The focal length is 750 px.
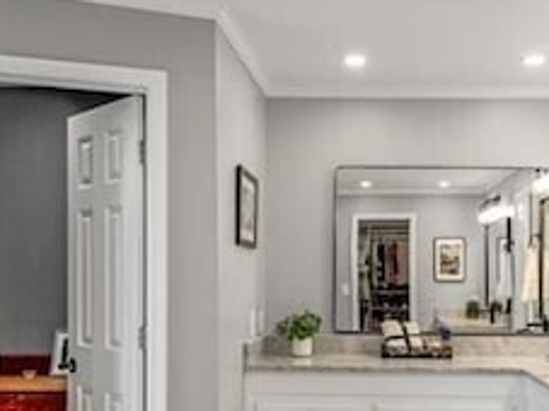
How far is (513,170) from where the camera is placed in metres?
4.24

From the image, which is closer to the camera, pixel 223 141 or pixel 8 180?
pixel 223 141

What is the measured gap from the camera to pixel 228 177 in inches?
137

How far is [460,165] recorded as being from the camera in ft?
14.1

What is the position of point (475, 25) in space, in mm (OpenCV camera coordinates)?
(899, -789, 3321)

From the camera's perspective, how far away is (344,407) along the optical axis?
3617 millimetres

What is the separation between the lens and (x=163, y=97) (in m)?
3.21

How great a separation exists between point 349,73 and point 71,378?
213 centimetres

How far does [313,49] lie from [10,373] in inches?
95.6

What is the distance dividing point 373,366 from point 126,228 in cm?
137

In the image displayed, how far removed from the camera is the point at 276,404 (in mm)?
3664

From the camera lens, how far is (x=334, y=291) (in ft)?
14.2

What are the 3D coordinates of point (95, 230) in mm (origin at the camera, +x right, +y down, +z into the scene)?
(-783, 126, 3481)

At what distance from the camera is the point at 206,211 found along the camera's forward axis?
321cm

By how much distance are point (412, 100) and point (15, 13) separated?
2.21 m

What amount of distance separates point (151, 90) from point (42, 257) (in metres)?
1.61

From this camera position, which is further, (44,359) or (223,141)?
(44,359)

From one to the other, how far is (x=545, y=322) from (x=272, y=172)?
1.80 m

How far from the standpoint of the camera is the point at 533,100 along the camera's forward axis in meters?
4.27

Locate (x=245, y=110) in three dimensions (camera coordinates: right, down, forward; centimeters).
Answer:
(-13, -47, 389)
